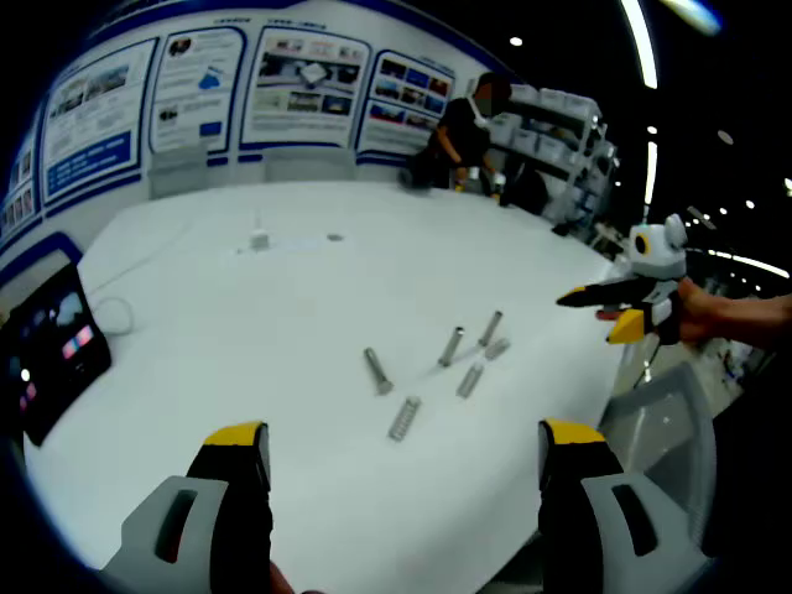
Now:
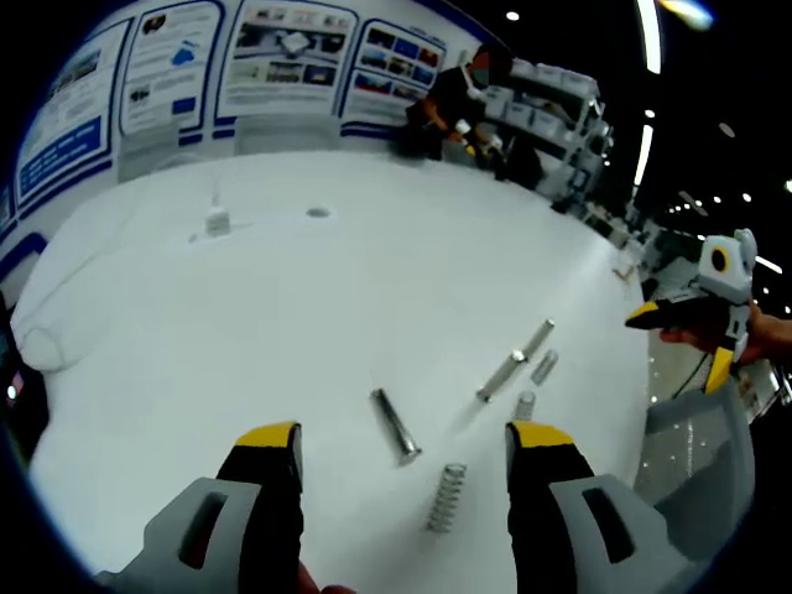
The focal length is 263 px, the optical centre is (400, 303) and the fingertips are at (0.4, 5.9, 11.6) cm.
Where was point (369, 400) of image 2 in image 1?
[362, 356]
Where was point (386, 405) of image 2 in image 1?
[371, 356]
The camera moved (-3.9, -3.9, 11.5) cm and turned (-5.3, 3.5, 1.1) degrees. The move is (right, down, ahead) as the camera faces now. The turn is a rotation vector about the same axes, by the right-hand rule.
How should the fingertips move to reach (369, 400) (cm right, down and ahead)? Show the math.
Match in image 1: (362, 356)
Lens distortion: small
With the camera's turn undone = (362, 356) rotated by (5.3, -3.5, -1.1) degrees = (347, 332)
Shift in y = 332 − 400 = -68 px
Pixels from centre = 332 − 303 = 29 px
Depth = (focal length × move down − pixels from centre × move ahead) ÷ shift = (263 × (-3.9) − 29 × 11.5) ÷ (-68) = (-1025.7 − 333.5) ÷ (-68) = -1359.2 ÷ (-68) = 20.0 cm
Right of the camera ≈ -2.5 cm
Down from the camera ≈ 7.8 cm
Offset = (right, down, depth) − fingertips = (-2.5, 7.8, 20.0) − (0.4, 5.9, 11.6) = (-2.9, 1.9, 8.4) cm
Between the fingers? no
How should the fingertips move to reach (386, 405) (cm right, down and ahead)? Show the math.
Match in image 1: (371, 356)
Lens distortion: small
With the camera's turn undone = (371, 356) rotated by (5.3, -3.5, -1.1) degrees = (356, 332)
Shift in y = 332 − 405 = -73 px
Pixels from centre = 332 − 303 = 29 px
Depth = (focal length × move down − pixels from centre × move ahead) ÷ shift = (263 × (-3.9) − 29 × 11.5) ÷ (-73) = (-1025.7 − 333.5) ÷ (-73) = -1359.2 ÷ (-73) = 18.6 cm
Right of the camera ≈ -1.0 cm
Down from the camera ≈ 7.6 cm
Offset = (right, down, depth) − fingertips = (-1.0, 7.6, 18.6) − (0.4, 5.9, 11.6) = (-1.4, 1.7, 7.0) cm
Between the fingers? no
